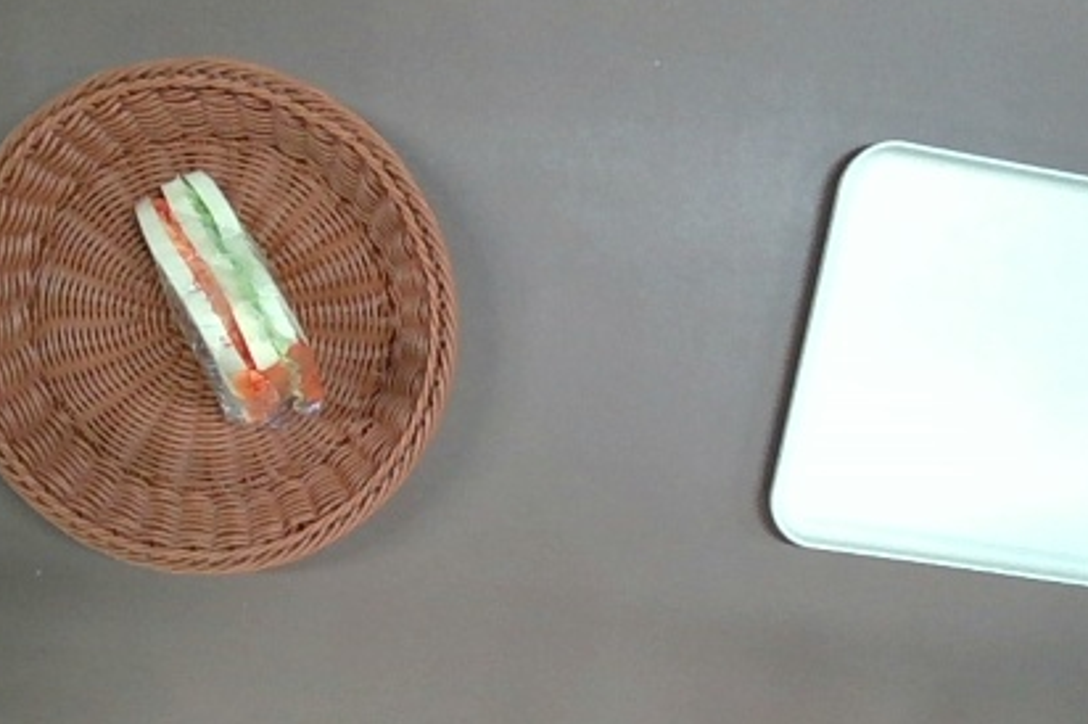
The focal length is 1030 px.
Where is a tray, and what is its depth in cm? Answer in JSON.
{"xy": [1031, 368], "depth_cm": 67.7}
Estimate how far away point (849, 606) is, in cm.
70.1
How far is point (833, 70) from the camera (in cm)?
63.8
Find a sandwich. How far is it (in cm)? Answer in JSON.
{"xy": [228, 294], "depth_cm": 54.2}
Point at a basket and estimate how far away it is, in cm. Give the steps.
Pixel: (43, 418)
Opposite edges: (199, 62), (199, 572)
Apparent span = 572 - 62 = 510 px
True span: about 29.2 cm
Depth = focal length * true span / apparent span = 1030 * 29.2 / 510 = 59.0 cm
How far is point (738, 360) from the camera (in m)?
0.666
